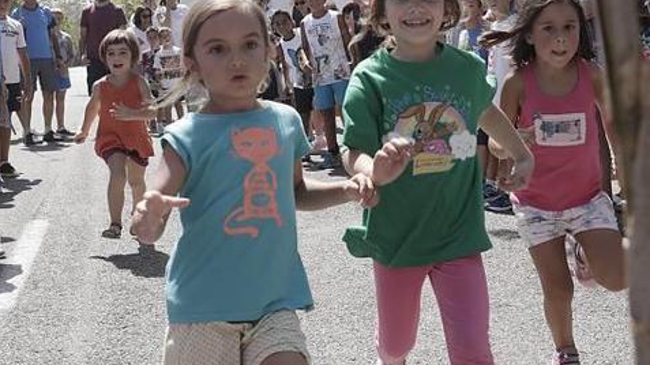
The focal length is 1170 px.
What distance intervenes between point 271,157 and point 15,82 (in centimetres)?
969

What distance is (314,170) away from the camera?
12057mm

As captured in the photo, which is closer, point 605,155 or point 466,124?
point 466,124

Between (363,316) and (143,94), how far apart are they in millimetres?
3629

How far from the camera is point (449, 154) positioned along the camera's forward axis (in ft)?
12.4

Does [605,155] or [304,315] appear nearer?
[304,315]

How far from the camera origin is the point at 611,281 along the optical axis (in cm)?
446

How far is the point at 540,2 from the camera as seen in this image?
4674 mm

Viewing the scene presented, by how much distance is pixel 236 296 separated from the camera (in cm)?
314

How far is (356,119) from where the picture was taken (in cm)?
374

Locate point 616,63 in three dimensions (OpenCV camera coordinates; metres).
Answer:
(0.23, -0.09, 0.92)

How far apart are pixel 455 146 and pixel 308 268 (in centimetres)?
372

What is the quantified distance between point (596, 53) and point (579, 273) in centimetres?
116

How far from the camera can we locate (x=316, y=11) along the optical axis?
1304cm

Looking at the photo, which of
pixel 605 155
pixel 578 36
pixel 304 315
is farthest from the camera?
pixel 605 155

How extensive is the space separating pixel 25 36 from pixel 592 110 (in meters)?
11.6

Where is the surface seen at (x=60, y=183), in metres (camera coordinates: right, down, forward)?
(-2.67, 0.01, 11.90)

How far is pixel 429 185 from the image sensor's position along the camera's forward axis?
3760 millimetres

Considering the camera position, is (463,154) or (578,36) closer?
(463,154)

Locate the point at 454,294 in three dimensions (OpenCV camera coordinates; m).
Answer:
(0.41, 0.36, 3.71)

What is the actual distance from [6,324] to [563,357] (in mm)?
3020

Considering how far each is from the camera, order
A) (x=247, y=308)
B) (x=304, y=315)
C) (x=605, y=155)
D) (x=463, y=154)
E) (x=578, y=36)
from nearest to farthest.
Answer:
(x=247, y=308), (x=463, y=154), (x=578, y=36), (x=304, y=315), (x=605, y=155)

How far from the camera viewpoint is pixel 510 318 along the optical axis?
5.95m
